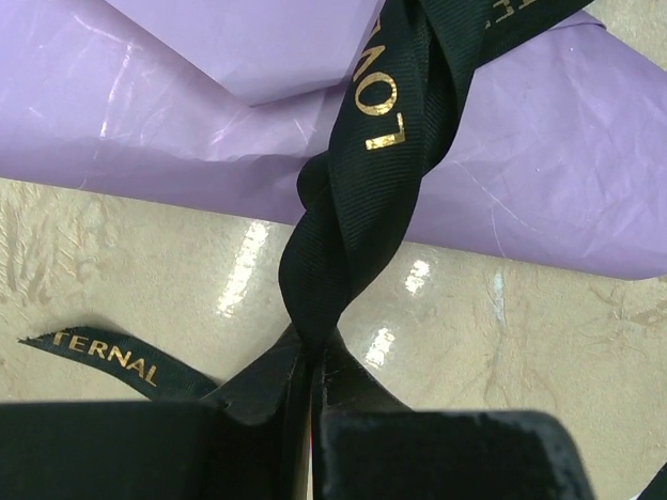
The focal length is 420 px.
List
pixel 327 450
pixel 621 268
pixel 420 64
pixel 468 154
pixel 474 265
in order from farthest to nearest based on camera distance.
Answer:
pixel 474 265, pixel 621 268, pixel 468 154, pixel 420 64, pixel 327 450

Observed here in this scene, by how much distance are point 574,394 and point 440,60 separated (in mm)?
174

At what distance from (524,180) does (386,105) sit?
0.063 meters

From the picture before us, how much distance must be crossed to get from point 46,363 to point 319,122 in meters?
0.188

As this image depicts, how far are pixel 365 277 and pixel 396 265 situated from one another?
3.19 inches

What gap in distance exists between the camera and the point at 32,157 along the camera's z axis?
11.0 cm

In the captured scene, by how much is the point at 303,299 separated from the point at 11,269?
0.165 meters

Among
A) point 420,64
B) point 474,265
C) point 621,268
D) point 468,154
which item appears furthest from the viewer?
point 474,265

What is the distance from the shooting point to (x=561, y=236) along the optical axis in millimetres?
142

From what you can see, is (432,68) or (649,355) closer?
(432,68)

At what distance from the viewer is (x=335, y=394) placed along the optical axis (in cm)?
7.6

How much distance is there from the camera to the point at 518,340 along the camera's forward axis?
0.188 meters

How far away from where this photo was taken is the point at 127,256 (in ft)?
0.611

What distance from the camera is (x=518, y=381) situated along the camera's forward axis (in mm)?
194

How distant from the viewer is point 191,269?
0.186 m

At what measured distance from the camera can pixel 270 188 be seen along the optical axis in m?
0.119

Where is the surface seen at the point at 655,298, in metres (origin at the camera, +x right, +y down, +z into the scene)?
(0.143, 0.022, 0.181)

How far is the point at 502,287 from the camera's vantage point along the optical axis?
182mm

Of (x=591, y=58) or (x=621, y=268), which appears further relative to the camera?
(x=621, y=268)

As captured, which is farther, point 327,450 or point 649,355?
point 649,355

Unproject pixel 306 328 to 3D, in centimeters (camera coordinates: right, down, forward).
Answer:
(-0.7, 2.0, 10.6)

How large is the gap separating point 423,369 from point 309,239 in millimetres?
120

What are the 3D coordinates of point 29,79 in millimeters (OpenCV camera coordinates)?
(-74, -42, 102)
